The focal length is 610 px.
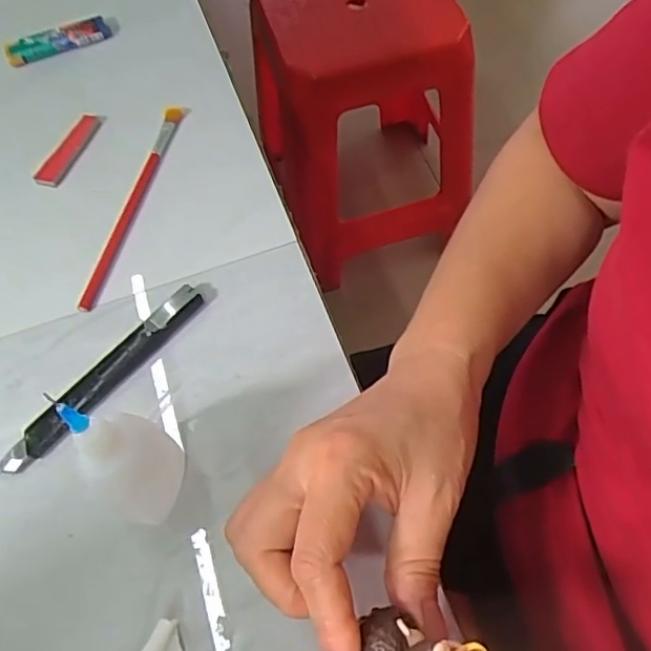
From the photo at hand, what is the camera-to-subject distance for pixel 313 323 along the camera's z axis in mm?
349

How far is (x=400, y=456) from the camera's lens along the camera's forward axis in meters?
0.235

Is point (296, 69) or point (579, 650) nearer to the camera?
point (579, 650)

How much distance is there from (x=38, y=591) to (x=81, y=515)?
0.038 m

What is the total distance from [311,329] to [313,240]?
0.813m

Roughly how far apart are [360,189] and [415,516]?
48.32 inches

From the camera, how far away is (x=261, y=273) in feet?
1.219

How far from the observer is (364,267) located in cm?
123.4

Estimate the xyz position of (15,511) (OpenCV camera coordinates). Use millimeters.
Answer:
(-155, 93, 312)

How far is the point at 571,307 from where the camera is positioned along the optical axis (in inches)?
15.40

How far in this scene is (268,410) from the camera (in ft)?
1.081

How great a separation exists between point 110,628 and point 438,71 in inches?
34.74

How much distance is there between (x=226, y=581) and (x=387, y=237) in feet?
3.186

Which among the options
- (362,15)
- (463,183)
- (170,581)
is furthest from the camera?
(463,183)

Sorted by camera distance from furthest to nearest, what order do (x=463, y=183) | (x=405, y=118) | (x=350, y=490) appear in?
1. (x=405, y=118)
2. (x=463, y=183)
3. (x=350, y=490)

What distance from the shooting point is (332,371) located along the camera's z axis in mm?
338

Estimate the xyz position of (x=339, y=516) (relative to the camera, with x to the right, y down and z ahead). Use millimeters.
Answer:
(5, 67, 217)

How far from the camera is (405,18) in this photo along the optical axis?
1.016 meters

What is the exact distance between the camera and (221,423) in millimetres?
327

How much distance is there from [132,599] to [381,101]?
0.880 metres

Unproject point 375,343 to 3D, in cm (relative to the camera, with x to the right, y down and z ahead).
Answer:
(10.6, 3.9, 130.4)

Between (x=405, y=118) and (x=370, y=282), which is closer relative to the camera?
(x=370, y=282)

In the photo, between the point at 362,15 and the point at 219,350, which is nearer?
the point at 219,350
